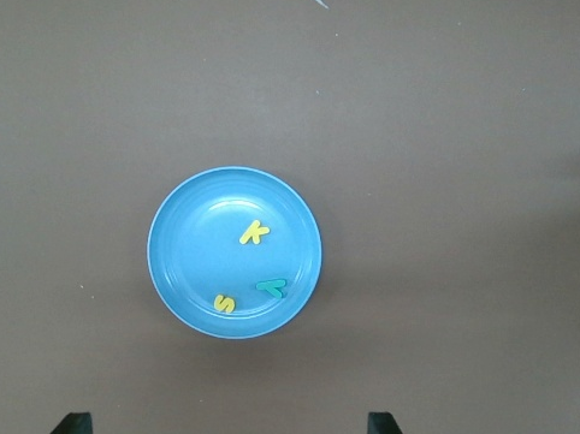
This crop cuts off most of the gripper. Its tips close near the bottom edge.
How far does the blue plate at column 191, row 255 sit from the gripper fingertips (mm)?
Looks like 392 mm.
